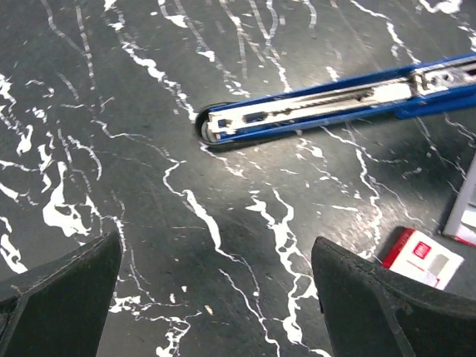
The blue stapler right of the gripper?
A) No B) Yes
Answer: B
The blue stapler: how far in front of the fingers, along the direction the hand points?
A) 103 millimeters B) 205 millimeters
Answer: A
